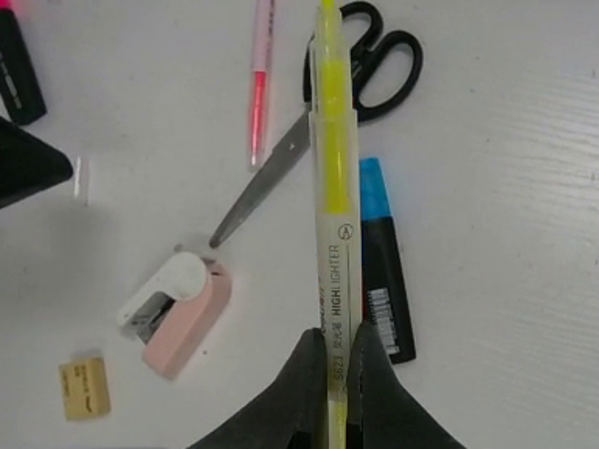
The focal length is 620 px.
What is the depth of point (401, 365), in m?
0.31
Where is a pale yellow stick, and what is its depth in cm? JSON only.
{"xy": [329, 151], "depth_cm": 12.9}
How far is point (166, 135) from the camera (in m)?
0.36
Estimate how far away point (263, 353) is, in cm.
33.0
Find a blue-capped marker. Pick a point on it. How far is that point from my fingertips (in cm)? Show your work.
Where the fingertips would meet: pixel (346, 341), depth ≈ 14.9 cm
Blue-capped marker: pixel (382, 258), depth ≈ 30.4 cm
Forward = object depth - fingertip depth = 30.4 - 14.9 = 15.5 cm
Right of the fingertips ≈ 1.3 cm
Down from the fingertips ≈ -2.1 cm
Distance = √(forward² + right² + down²) = √(15.5² + 1.3² + (-2.1)²) = 15.7 cm
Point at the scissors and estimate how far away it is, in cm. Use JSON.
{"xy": [362, 59], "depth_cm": 32.5}
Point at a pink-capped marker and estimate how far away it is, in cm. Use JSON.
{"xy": [0, 42], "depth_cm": 37.7}
